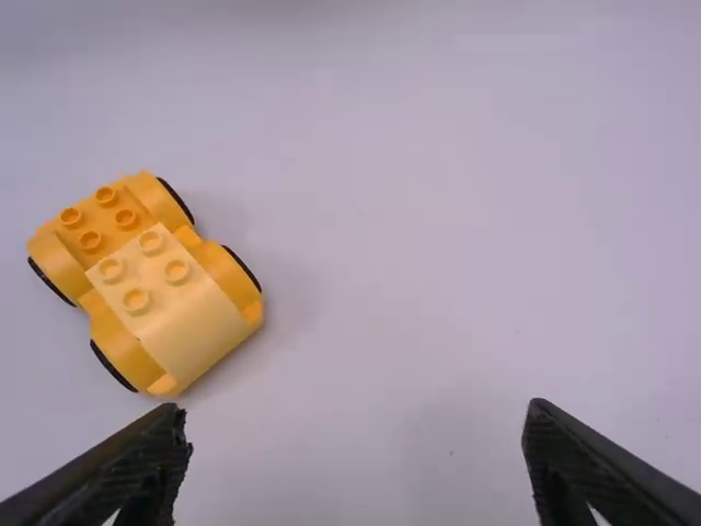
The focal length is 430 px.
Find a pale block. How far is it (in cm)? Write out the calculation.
Position in the image: (170, 297)
Edge pixels: (122, 247), (217, 359)
Size in the image = √((217 − 122)² + (359 − 247)²) = 147 px
Physical size ≈ 5.3 cm
Distance from the camera = focal length × physical size / size in the image = 430 × 5.3 / 147 = 15.5 cm
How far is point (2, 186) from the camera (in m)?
0.214
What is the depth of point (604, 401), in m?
0.176
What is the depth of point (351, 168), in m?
0.228
